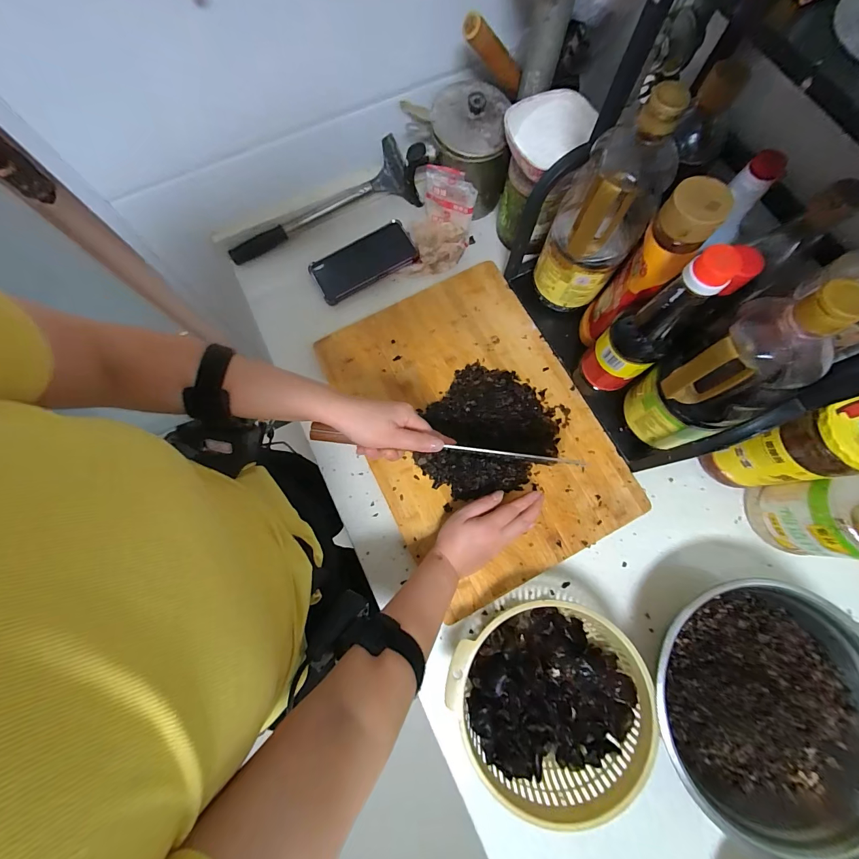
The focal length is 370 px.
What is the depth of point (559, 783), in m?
0.373
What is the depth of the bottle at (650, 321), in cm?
40.5
